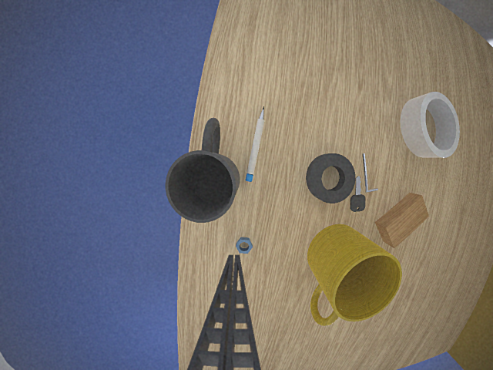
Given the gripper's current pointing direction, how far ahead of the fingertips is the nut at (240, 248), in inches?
Around 5.1 inches forward.
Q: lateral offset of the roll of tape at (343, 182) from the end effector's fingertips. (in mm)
From here, 129 millimeters to the right.
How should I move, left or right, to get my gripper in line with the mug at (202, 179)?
Easy: left.
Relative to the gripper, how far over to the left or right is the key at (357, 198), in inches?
Probably 6.3 inches to the right.
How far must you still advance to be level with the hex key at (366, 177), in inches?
About 6.2 inches, forward only.
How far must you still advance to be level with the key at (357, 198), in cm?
Still 15.0 centimeters.
